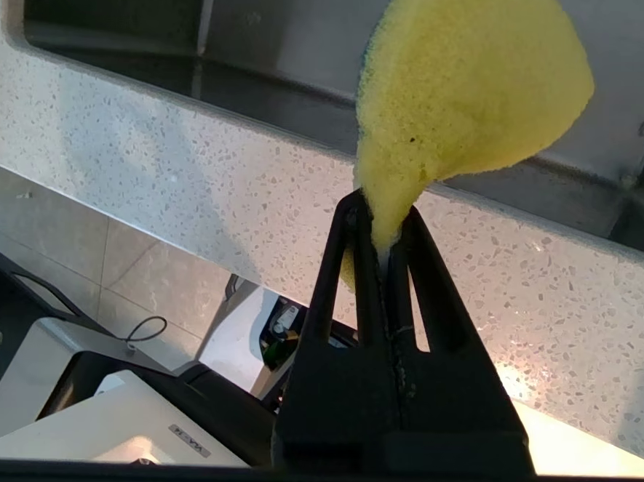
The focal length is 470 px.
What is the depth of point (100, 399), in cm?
37.4
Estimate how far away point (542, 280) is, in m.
0.249
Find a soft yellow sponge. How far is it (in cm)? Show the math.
Position in the image: (476, 86)
Edge pixels: (390, 4), (495, 169)
Size in the image = sqrt((495 - 390)**2 + (169 - 4)**2) = 196 px
True size ~ 4.5 cm
Distance from the camera = focal length * true size / size in the image = 470 * 4.5 / 196 = 10.8 cm
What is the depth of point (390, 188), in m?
0.103
